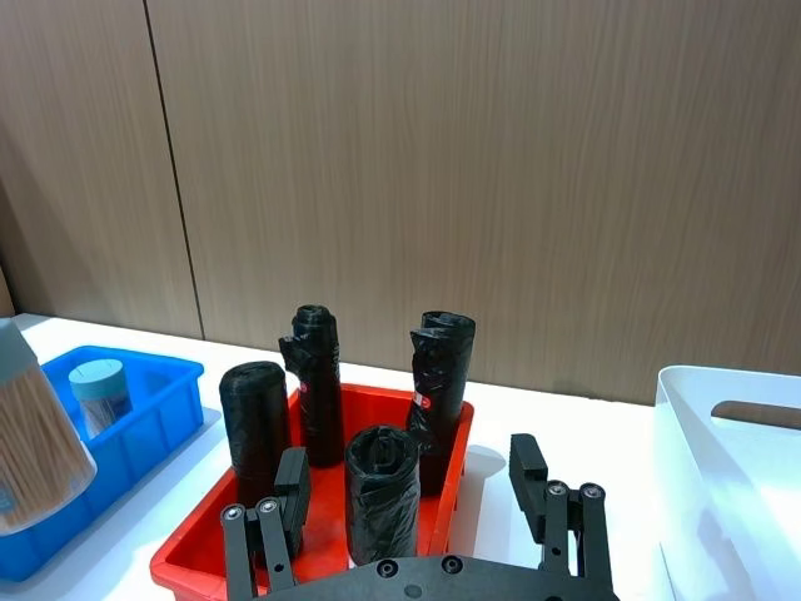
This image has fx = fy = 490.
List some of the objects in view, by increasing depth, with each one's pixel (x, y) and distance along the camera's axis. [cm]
toothpick container: [44, 463]; 20.6 cm
black garbage bag roll: [382, 480]; 24.0 cm
black garbage bag roll: [253, 395]; 32.4 cm
red plastic tray: [190, 562]; 32.7 cm
black garbage bag roll: [443, 343]; 40.4 cm
black garbage bag roll: [312, 351]; 43.6 cm
white plastic basket: [730, 495]; 44.0 cm
blue plastic tray: [164, 391]; 49.1 cm

